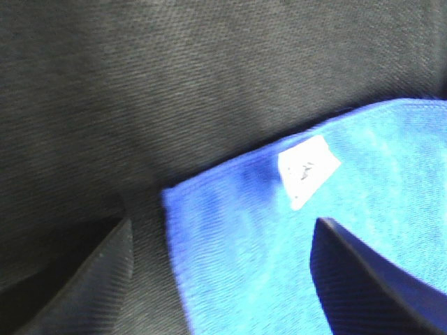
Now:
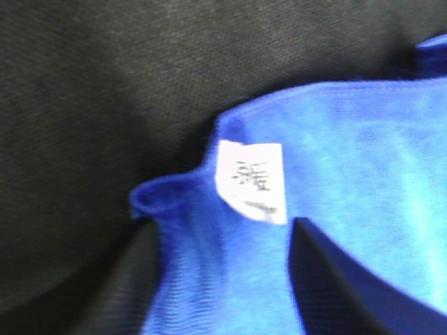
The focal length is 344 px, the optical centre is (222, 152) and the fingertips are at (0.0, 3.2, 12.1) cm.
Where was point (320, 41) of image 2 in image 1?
[399, 68]
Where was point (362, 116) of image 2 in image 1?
[427, 129]
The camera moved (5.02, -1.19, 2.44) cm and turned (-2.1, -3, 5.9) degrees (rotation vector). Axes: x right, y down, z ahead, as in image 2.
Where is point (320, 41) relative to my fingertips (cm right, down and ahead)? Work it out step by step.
Same point in image 1: (399, 68)
Lens distortion: small
Without the rotation = (399, 68) rotated by (2.1, 3, -5.9) degrees = (414, 32)
Parallax in x = 414 - 320 = 94 px
Pixels from centre = 414 - 222 = 192 px
Depth = (focal length * move right - pixels from centre * move ahead) / parallax = (344 * 5.02 - 192 * 2.44) / 94 = (1726.88 - 468.48) / 94 = 1258.4 / 94 = 13.4 cm
Right of the camera = (x - centre x) * depth / focal length = (320 - 222) * 13.4 / 344 = 3.8 cm
Down from the camera = (y - centre y) * depth / focal length = (41 - 152) * 13.4 / 344 = -4.3 cm
Offset = (right, down, depth) - fingertips = (3.8, -4.3, 13.4) - (0.0, 3.2, 12.1) = (3.8, -7.5, 1.3) cm
Between the fingers? no
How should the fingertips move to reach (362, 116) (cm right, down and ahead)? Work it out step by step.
Same point in image 1: (427, 129)
Lens distortion: small
Without the rotation = (427, 129) rotated by (2.1, 3, -5.9) degrees = (449, 93)
Parallax in x = 449 - 362 = 87 px
Pixels from centre = 449 - 222 = 227 px
Depth = (focal length * move right - pixels from centre * move ahead) / parallax = (344 * 5.02 - 227 * 2.44) / 87 = (1726.88 - 553.88) / 87 = 1173 / 87 = 13.5 cm
Right of the camera = (x - centre x) * depth / focal length = (362 - 222) * 13.5 / 344 = 5.5 cm
Down from the camera = (y - centre y) * depth / focal length = (116 - 152) * 13.5 / 344 = -1.4 cm
Offset = (right, down, depth) - fingertips = (5.5, -1.4, 13.5) - (0.0, 3.2, 12.1) = (5.5, -4.6, 1.4) cm
Between the fingers? no
